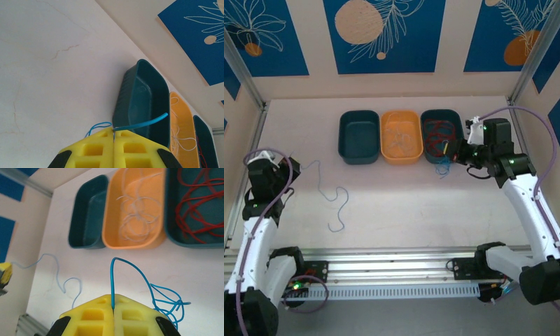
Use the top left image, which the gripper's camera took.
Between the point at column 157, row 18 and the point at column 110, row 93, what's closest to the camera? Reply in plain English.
The point at column 110, row 93, by the look of it.
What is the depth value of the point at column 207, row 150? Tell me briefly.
21.9 in, roughly.
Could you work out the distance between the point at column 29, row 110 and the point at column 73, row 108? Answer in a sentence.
I'd say 3.2 in.
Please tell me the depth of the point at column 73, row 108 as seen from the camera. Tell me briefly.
Somewhere near 11.0 in.
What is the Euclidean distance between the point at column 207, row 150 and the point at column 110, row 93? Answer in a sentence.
They're about 19.9 in apart.
